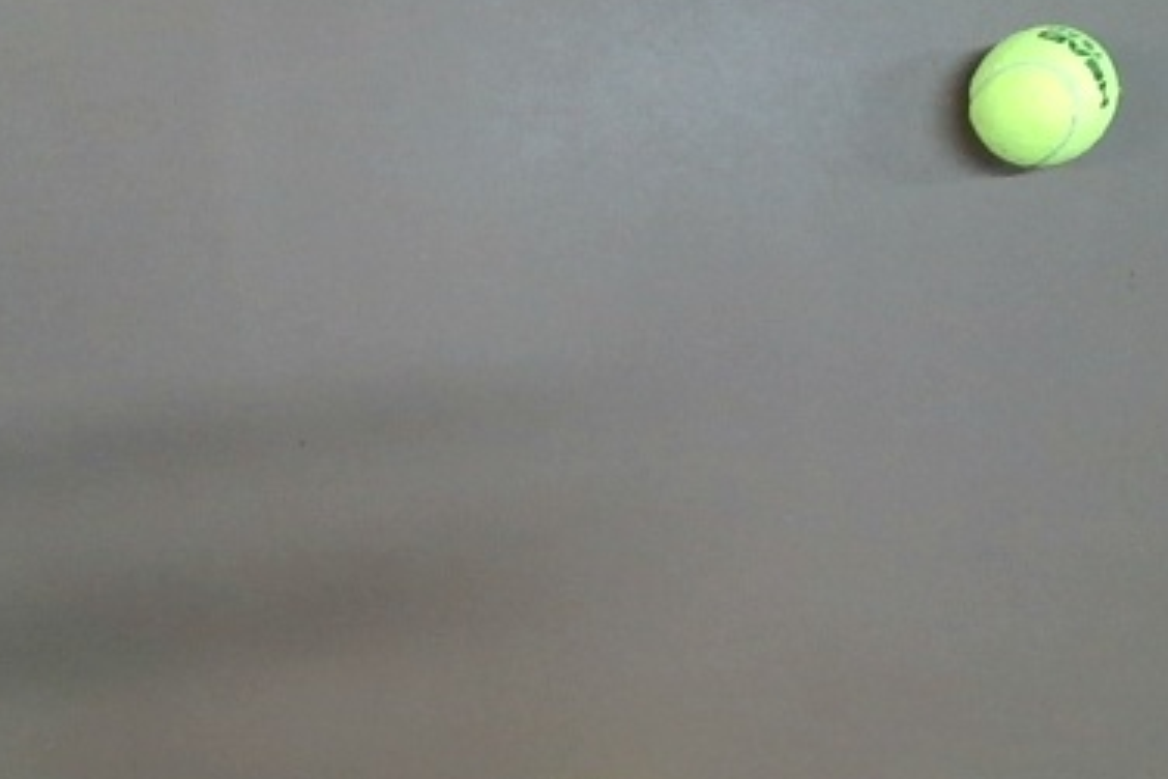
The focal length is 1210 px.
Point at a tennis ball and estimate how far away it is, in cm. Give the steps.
Pixel: (1048, 85)
Edge pixels: (996, 47), (1093, 143)
Apparent size = √((1093 - 996)² + (143 - 47)²) = 136 px
Actual size ≈ 6.6 cm
Distance = focal length × actual size / apparent size = 1210 × 6.6 / 136 = 58.7 cm
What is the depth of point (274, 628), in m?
0.67
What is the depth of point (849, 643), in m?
0.67
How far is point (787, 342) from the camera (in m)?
0.64
